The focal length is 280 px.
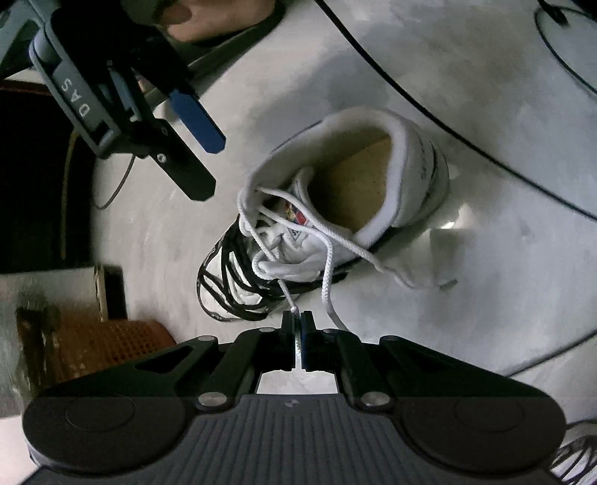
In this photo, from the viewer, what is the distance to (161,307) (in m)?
0.451

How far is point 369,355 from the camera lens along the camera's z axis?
0.082 meters

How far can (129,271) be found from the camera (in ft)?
1.707

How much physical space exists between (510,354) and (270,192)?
9.80 inches

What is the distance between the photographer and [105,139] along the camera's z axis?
0.093 metres

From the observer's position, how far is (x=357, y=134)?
0.184m

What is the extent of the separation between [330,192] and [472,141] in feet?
0.460

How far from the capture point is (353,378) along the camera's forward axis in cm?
6.8

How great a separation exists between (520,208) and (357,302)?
0.177 m

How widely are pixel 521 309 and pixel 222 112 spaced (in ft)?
1.383

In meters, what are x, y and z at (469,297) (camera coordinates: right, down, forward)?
(0.151, 0.040, 0.204)

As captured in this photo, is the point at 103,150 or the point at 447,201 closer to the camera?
the point at 103,150

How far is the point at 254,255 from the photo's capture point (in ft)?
0.684

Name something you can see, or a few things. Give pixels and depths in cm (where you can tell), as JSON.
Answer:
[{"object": "white lace", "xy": [287, 294]}, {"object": "white high-top shoe", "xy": [410, 175], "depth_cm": 13.8}]

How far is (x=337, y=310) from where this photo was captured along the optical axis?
27.3 cm

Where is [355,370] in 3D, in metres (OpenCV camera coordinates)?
(0.017, 0.034, 0.072)

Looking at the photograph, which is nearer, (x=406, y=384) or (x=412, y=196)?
(x=406, y=384)

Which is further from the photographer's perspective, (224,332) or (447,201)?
(224,332)
